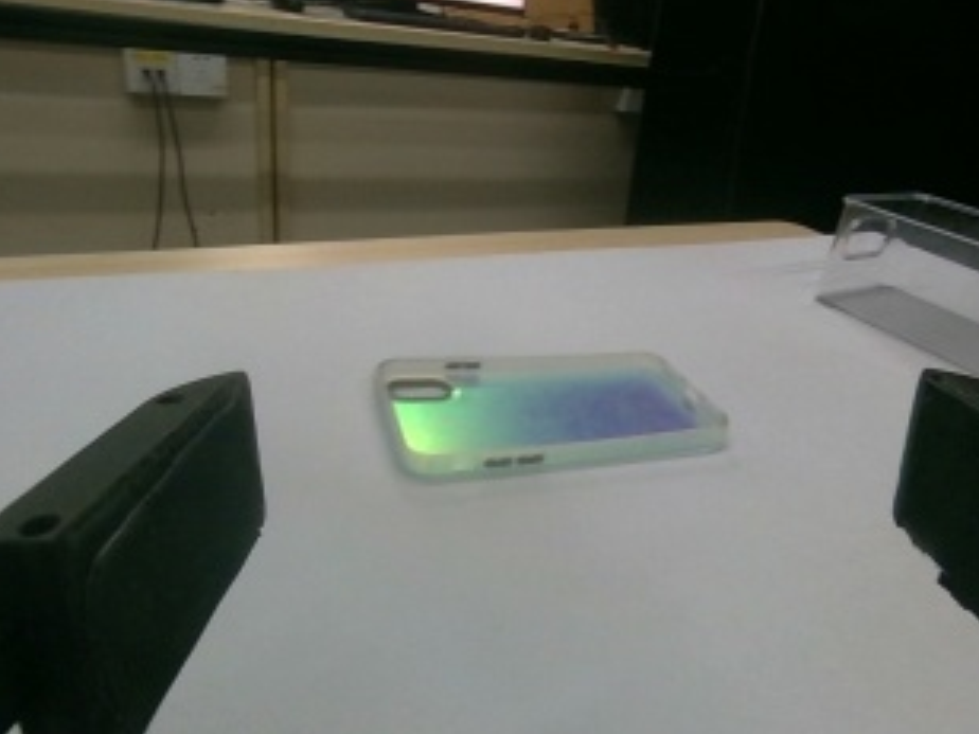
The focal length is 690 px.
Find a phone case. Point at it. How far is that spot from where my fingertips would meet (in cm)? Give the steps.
Where the fingertips would meet: pixel (565, 402), depth ≈ 11.4 cm
Phone case: pixel (551, 417), depth ≈ 30.5 cm
Forward = object depth - fingertip depth = 30.5 - 11.4 = 19.1 cm
Right of the fingertips ≈ 1.0 cm
Down from the fingertips ≈ 1.9 cm
Distance = √(forward² + right² + down²) = √(19.1² + 1.0² + 1.9²) = 19.2 cm
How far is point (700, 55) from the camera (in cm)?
142.3
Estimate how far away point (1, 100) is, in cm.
114.1
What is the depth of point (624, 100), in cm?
185.7
